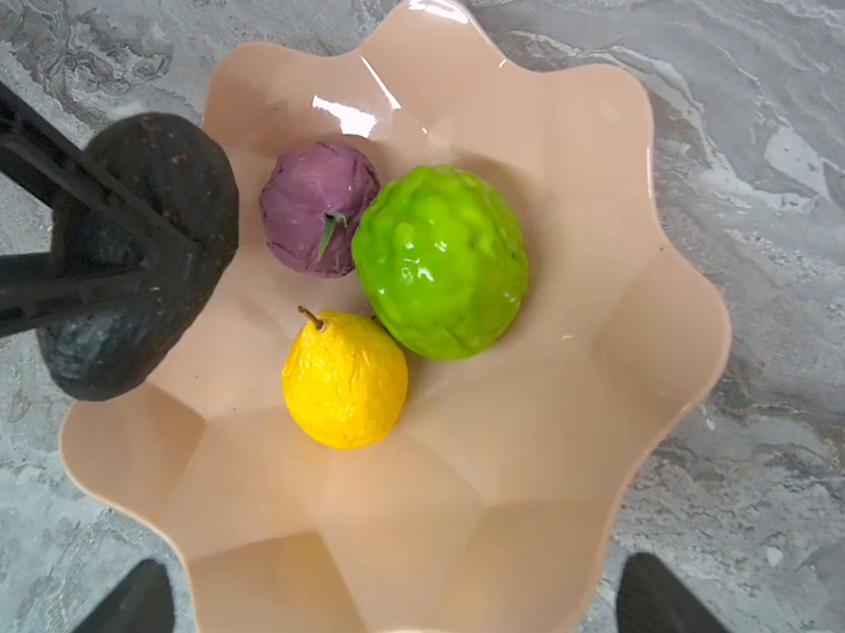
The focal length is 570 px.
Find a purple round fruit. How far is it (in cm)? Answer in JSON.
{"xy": [322, 188], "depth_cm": 24.1}
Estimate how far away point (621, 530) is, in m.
0.224
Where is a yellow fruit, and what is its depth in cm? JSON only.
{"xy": [345, 376], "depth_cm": 21.4}
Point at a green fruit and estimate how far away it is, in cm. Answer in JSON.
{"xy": [441, 266], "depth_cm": 20.2}
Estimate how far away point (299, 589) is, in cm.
19.8
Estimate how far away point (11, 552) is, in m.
0.278
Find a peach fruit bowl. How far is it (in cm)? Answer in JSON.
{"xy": [441, 533], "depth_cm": 20.9}
